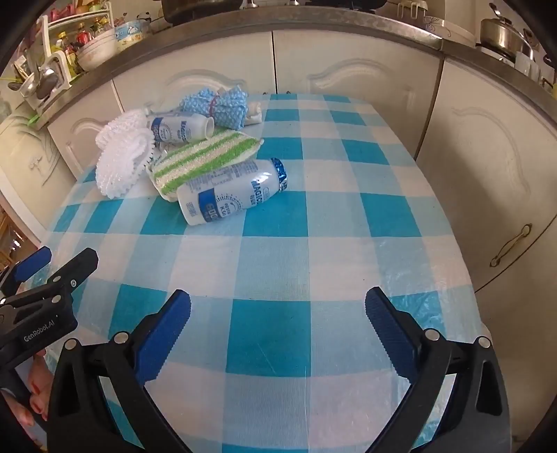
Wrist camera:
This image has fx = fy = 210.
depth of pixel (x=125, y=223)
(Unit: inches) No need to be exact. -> Depth: 7 in.
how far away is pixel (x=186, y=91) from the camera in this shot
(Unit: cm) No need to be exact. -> Roughly 39 cm.
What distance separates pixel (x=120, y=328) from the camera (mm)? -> 119 mm, roughly.
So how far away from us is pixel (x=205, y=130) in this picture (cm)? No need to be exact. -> Somewhere near 23 cm.
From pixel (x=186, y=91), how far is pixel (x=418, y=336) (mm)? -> It's about 561 mm.
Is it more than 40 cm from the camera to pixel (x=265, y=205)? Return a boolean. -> False
